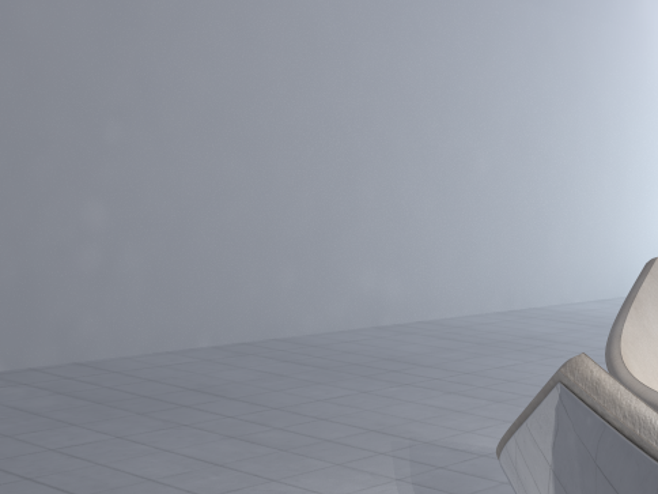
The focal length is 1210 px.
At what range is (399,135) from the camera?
728cm

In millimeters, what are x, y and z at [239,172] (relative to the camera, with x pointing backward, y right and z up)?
(-6331, -459, 385)

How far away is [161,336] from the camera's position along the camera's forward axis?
6.02 metres

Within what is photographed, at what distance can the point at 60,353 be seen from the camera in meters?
5.58

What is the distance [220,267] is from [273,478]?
2660 mm

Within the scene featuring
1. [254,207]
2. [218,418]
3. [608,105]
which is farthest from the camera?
[608,105]

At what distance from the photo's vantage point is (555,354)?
6419 mm

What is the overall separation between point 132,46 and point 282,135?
3.53 ft

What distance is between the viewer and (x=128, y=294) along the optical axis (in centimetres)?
585

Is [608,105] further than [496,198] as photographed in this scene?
Yes

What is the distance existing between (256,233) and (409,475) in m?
2.84

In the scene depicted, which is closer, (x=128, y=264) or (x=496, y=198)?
(x=128, y=264)

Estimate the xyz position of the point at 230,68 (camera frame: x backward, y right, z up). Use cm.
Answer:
(-623, -50, 90)

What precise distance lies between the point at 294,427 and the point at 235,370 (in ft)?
3.90

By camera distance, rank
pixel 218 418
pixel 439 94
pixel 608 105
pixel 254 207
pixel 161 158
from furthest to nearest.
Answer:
pixel 608 105 → pixel 439 94 → pixel 254 207 → pixel 161 158 → pixel 218 418

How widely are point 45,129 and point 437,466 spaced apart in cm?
252

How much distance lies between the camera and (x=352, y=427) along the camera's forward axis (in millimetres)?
4461

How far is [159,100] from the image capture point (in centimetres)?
590

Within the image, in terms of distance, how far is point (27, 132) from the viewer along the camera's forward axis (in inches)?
212

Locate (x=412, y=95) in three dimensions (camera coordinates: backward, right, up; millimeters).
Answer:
(-7344, 509, 912)

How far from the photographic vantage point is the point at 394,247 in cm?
733

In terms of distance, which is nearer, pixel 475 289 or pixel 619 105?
pixel 475 289

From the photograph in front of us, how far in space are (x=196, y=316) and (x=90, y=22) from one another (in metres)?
1.54
